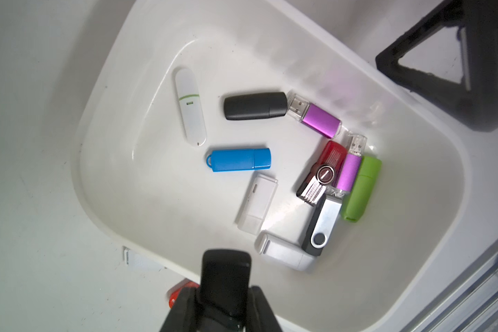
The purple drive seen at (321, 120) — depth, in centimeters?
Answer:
20.0 centimeters
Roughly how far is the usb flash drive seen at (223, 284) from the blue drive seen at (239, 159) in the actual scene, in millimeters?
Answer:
124 millimeters
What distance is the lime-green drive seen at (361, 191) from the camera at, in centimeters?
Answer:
21.2 centimeters
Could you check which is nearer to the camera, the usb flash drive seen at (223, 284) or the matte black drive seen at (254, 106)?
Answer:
the usb flash drive
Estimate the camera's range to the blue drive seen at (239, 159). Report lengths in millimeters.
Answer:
198 millimeters
